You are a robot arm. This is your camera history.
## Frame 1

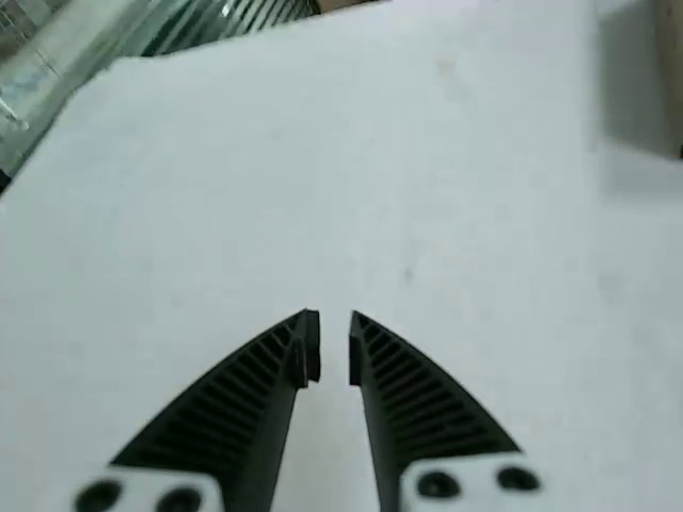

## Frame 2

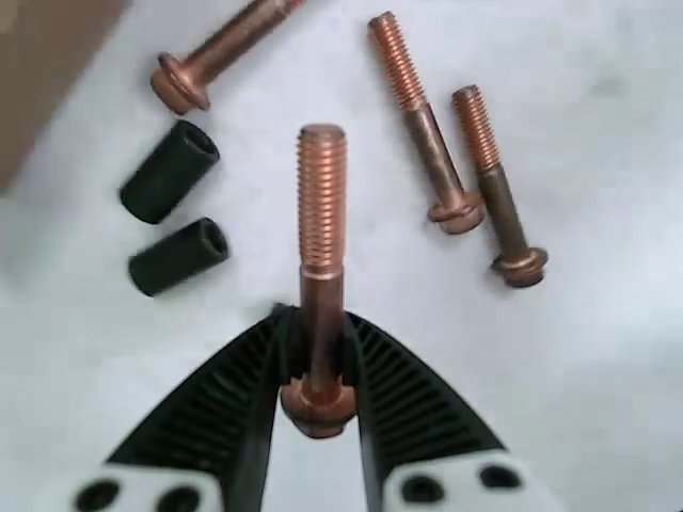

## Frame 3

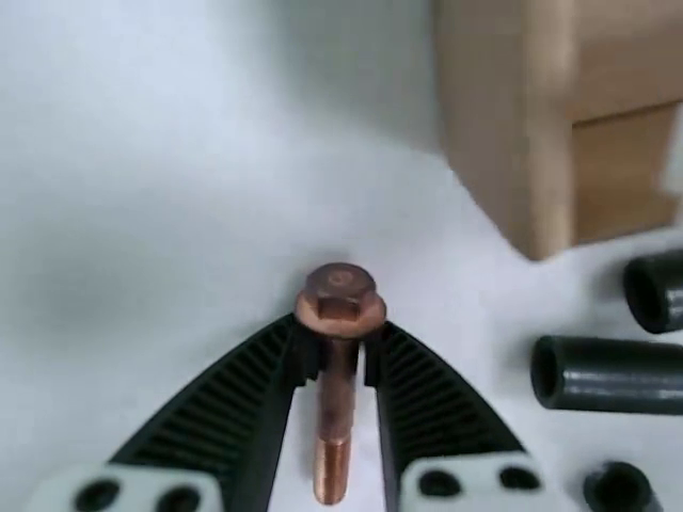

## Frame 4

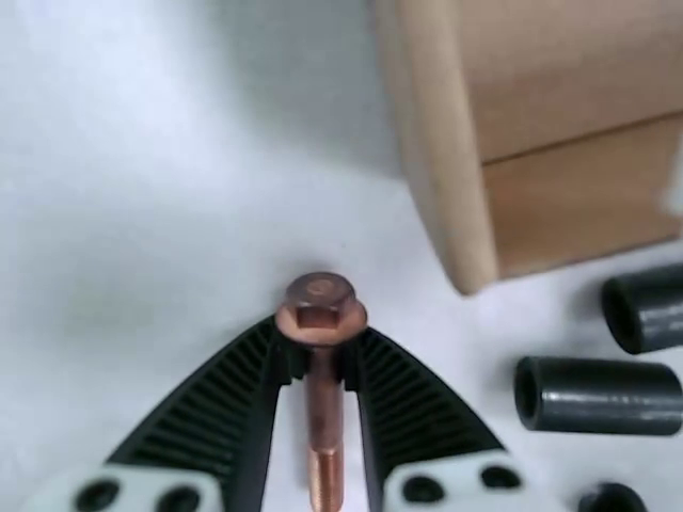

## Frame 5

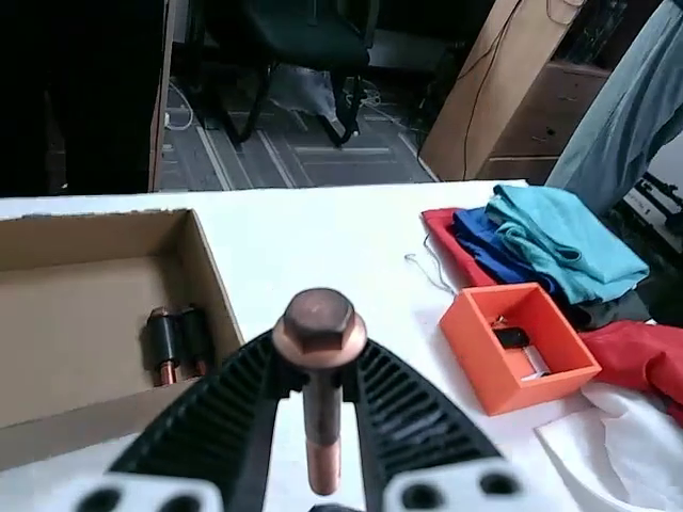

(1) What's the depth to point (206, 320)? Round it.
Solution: 38 centimetres
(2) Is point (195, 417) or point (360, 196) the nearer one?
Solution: point (195, 417)
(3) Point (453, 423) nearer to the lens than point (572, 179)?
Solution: yes
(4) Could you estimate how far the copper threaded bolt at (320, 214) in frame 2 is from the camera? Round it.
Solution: 11 centimetres
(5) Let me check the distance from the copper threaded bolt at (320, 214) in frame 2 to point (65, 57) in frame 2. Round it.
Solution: 10 centimetres
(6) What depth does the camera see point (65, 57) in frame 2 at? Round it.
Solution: 14 centimetres
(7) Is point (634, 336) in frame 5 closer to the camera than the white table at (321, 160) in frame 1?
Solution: no
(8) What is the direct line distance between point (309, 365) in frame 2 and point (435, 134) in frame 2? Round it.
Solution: 9 centimetres
